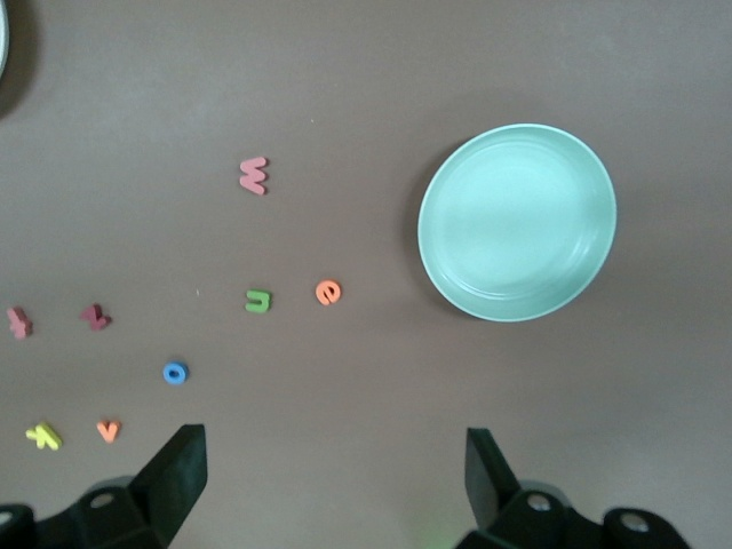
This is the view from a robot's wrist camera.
alignment offset from the tool axis to the blue plate at x=519, y=212	17 cm to the right, 9 cm up.
the blue plate at x=519, y=212 approach depth from the gripper tips	30 cm.
